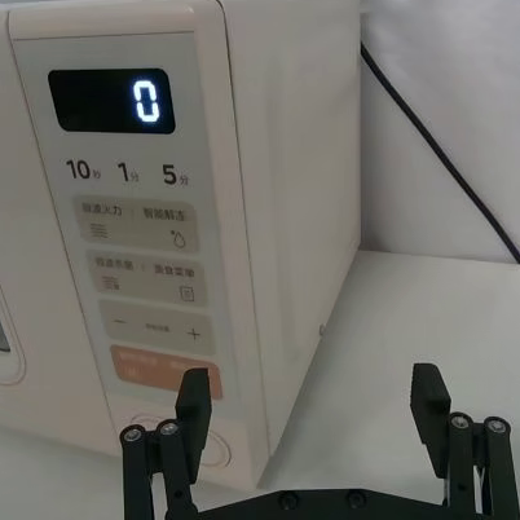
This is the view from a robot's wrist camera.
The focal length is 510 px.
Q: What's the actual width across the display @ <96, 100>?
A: 23 mm
